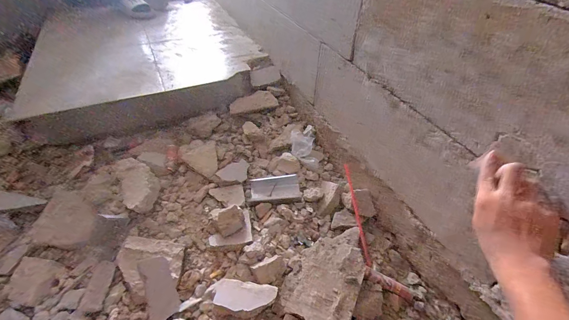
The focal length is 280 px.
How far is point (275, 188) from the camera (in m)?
0.788
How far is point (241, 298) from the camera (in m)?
0.551
